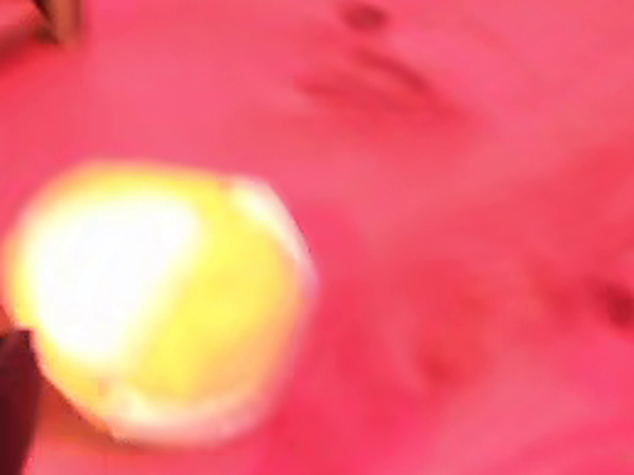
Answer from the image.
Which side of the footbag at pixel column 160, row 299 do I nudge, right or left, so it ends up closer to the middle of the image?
left
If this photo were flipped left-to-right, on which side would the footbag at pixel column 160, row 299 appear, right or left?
right
